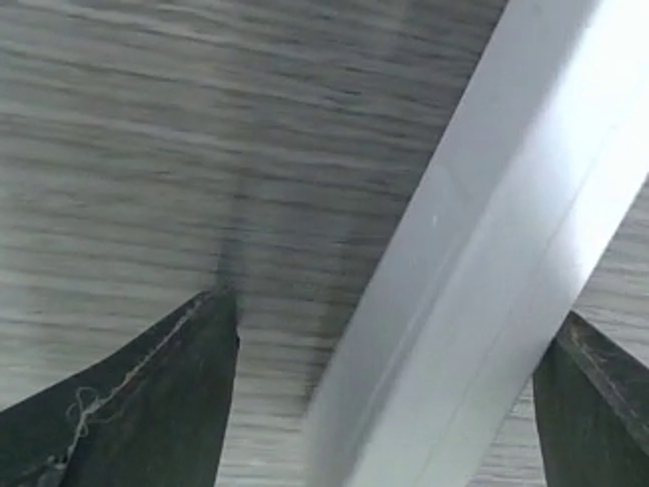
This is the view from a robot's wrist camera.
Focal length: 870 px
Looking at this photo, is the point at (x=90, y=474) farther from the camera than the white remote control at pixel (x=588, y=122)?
No.
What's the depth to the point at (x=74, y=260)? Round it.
15 centimetres.
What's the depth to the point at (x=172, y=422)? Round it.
11 centimetres.
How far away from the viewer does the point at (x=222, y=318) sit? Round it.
14 centimetres.
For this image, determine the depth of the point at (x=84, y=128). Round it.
14 centimetres.
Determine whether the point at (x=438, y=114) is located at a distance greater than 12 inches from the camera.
No.
